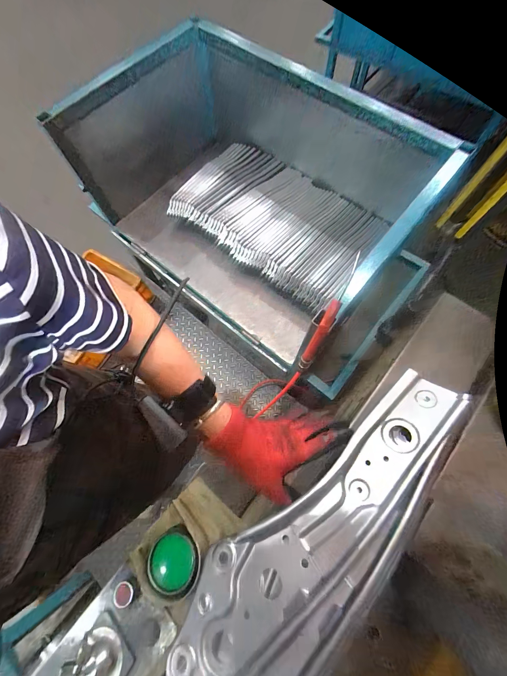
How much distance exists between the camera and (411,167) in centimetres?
83.7

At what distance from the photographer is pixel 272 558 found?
324 mm

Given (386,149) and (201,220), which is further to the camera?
(201,220)

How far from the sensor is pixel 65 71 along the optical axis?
782mm

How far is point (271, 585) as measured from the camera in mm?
311

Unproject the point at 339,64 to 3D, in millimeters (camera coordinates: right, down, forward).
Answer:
(498, -1577, 1610)

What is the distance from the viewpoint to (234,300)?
3.370 feet

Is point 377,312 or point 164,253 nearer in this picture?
point 164,253

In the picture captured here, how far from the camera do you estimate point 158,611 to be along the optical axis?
389 millimetres

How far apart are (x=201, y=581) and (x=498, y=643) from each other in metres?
0.330

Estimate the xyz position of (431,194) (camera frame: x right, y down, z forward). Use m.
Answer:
(0.430, -0.347, 0.674)

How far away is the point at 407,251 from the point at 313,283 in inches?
16.01

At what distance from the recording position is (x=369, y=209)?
102.4 centimetres

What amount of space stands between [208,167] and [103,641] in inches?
52.10

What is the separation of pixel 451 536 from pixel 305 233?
2.843 feet

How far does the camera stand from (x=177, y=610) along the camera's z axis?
0.382 m

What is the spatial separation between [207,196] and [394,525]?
3.607 ft

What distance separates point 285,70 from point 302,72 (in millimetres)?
61

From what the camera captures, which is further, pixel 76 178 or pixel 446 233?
pixel 76 178

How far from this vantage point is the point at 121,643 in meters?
0.381

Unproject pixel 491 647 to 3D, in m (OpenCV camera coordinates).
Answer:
(0.258, 0.336, 0.303)

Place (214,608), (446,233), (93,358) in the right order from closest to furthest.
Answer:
(214,608)
(93,358)
(446,233)

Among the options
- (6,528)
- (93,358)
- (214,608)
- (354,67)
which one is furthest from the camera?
(354,67)
